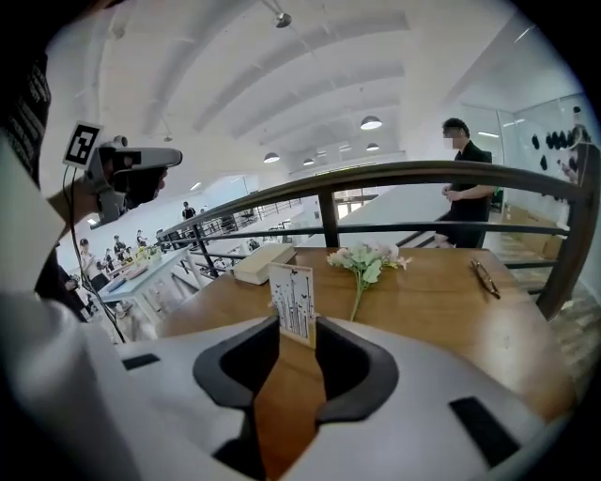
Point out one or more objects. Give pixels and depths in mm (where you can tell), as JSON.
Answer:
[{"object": "card stand", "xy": [291, 299], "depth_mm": 228}, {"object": "person", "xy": [465, 193]}]

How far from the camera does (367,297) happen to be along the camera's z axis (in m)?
0.286

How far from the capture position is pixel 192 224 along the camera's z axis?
1.197 meters

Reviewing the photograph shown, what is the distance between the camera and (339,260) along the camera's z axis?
0.401m

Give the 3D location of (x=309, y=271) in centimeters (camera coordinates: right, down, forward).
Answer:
(1.2, 3.8, 20.0)

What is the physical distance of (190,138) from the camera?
307.9 centimetres

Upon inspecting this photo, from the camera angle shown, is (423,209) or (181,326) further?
(423,209)

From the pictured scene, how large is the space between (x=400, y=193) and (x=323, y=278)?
1.821 m

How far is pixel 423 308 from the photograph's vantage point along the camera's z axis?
214mm

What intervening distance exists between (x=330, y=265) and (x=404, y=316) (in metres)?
0.260

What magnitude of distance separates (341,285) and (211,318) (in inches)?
14.24

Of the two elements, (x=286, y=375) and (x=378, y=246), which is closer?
(x=286, y=375)

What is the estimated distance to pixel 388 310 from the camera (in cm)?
24.2

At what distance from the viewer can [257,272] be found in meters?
0.413

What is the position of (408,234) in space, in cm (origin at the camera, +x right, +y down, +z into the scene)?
(143.9, -14.6, 164.5)

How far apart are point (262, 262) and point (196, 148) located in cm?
524.8

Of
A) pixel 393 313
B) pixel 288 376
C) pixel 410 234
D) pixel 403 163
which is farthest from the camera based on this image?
pixel 410 234

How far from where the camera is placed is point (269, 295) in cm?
37.6
